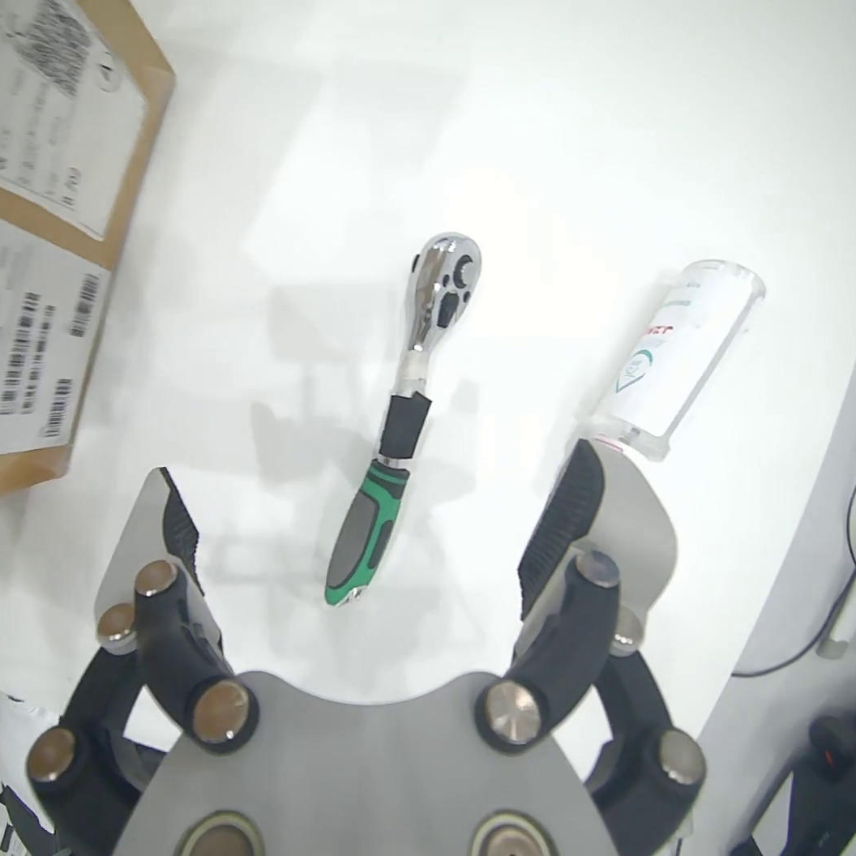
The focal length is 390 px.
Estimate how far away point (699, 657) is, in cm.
23.1
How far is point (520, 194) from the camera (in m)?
0.21
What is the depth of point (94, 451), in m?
0.23
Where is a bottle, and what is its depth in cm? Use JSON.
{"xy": [708, 304], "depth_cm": 18.0}
